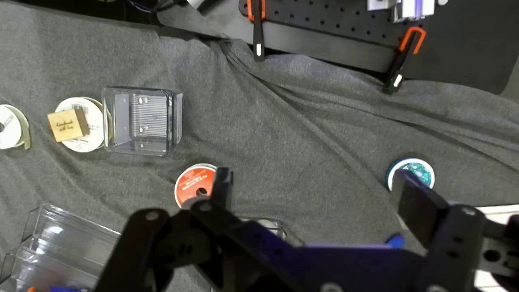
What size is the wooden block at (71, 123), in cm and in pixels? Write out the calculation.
True span ≈ 5.8 cm
Opposite edges: (51, 128), (85, 120)
Span in pixels = √((85 - 51)² + (128 - 120)²) = 35 px
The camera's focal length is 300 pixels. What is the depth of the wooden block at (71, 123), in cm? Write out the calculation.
Depth = focal length × true span / span in pixels = 300 × 5.8 / 35 = 49.7 cm
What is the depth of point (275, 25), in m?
0.503
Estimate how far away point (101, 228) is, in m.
0.602
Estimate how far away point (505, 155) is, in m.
0.502
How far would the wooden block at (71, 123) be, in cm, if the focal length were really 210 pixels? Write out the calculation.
Depth = focal length × true span / span in pixels = 210 × 5.8 / 35 = 34.8 cm
